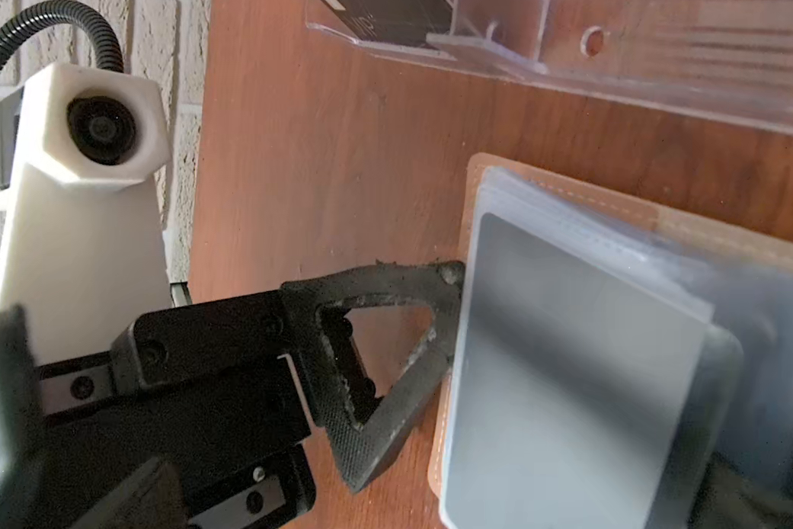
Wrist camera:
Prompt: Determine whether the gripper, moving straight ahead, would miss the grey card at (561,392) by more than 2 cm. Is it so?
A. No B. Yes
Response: B

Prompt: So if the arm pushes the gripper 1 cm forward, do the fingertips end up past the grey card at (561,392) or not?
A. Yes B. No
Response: B

